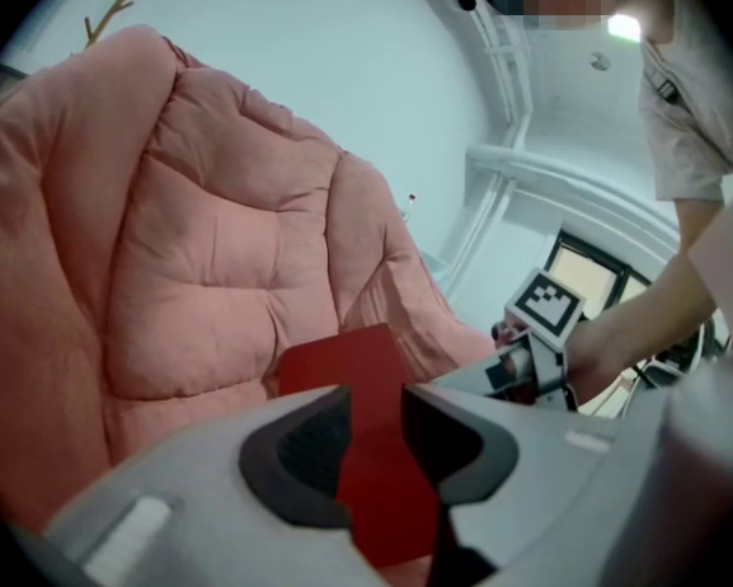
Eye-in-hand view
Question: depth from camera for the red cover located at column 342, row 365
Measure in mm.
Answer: 248

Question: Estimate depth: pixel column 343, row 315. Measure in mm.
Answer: 382

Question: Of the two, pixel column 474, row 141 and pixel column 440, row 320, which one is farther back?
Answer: pixel column 474, row 141

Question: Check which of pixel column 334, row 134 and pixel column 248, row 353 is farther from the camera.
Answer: pixel column 334, row 134

